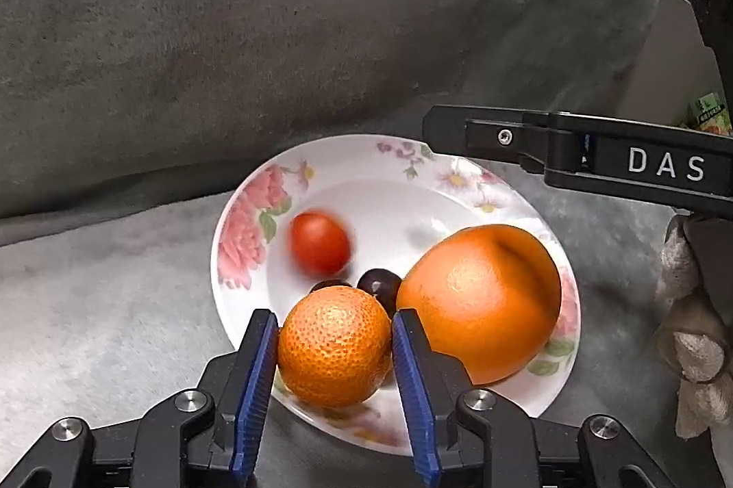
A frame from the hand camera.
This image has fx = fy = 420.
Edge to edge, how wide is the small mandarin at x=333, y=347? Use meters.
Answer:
Approximately 0.037 m.
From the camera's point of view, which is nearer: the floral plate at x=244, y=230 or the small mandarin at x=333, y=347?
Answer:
Pretty sure it's the small mandarin.
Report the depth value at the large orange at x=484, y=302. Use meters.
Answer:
The depth is 0.142 m.
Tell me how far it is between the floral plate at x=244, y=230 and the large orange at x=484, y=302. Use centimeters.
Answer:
Estimated: 10.9 cm.
